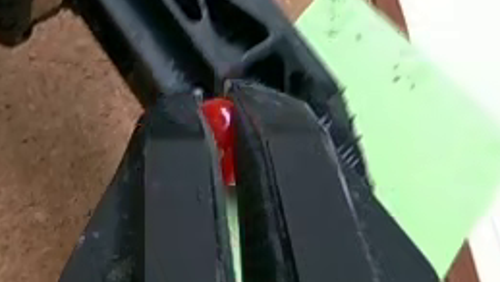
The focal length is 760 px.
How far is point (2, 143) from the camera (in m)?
0.207
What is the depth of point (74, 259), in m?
0.068
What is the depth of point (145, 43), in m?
0.133
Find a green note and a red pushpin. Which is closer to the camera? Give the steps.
Green note: at (443, 157), depth ≈ 14.4 cm
Red pushpin: at (219, 109), depth ≈ 9.1 cm
Depths: 9.1 < 14.4
Answer: red pushpin
